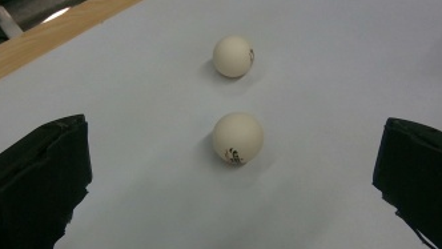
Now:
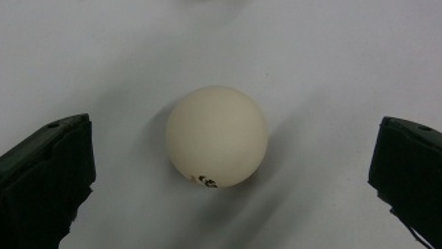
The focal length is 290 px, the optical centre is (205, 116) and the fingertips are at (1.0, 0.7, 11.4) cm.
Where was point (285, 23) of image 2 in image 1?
[275, 93]
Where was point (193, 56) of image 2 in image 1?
[223, 110]
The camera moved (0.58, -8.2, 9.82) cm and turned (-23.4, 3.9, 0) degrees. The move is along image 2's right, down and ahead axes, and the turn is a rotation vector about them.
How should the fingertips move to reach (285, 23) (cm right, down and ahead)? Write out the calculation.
Same point in image 1: (275, 93)
Lens distortion: small
Corrected for the turn = (275, 93) rotated by (23.4, -3.9, 0) degrees = (262, -36)
Parallax in y = -36 − 23 = -59 px
Pixels from centre = -36 − 116 = -152 px
Depth = (focal length × move down − pixels from centre × move ahead) / parallax = (290 × (-8.2) − (-152) × 9.82) / (-59) = (-2378 − (-1492.64)) / (-59) = -885.36 / (-59) = 15.0 cm
Right of the camera = (x − centre x) × depth / focal length = (285 − 205) × 15.0 / 290 = 4.1 cm
Down from the camera = (y − centre y) × depth / focal length = (23 − 116) × 15.0 / 290 = -4.8 cm
Offset = (right, down, depth) − fingertips = (4.1, -4.8, 15.0) − (1.0, 0.7, 11.4) = (3.1, -5.5, 3.6) cm
Between the fingers? no
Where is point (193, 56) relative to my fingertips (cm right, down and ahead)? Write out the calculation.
Same point in image 1: (223, 110)
Lens distortion: small
Corrected for the turn = (223, 110) rotated by (23.4, -3.9, 0) degrees = (204, -17)
Parallax in y = -17 − 56 = -73 px
Pixels from centre = -17 − 116 = -133 px
Depth = (focal length × move down − pixels from centre × move ahead) / parallax = (290 × (-8.2) − (-133) × 9.82) / (-73) = (-2378 − (-1306.06)) / (-73) = -1071.94 / (-73) = 14.7 cm
Right of the camera = (x − centre x) × depth / focal length = (193 − 205) × 14.7 / 290 = -0.6 cm
Down from the camera = (y − centre y) × depth / focal length = (56 − 116) × 14.7 / 290 = -3.0 cm
Offset = (right, down, depth) − fingertips = (-0.6, -3.0, 14.7) − (1.0, 0.7, 11.4) = (-1.6, -3.7, 3.3) cm
Between the fingers? no
